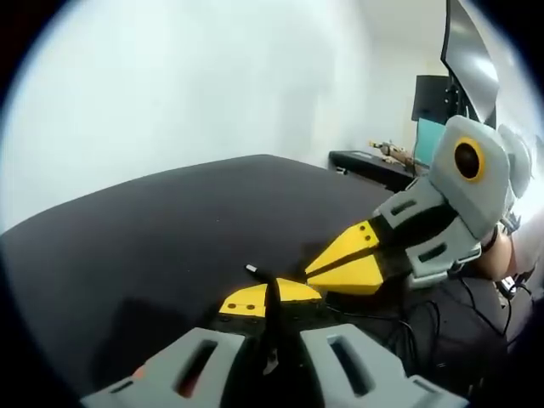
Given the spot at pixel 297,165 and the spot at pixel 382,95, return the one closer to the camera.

The spot at pixel 297,165

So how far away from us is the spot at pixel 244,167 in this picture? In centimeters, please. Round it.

45 cm

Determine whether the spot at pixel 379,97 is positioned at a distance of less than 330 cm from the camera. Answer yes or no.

Yes

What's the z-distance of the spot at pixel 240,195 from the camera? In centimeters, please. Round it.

29 cm

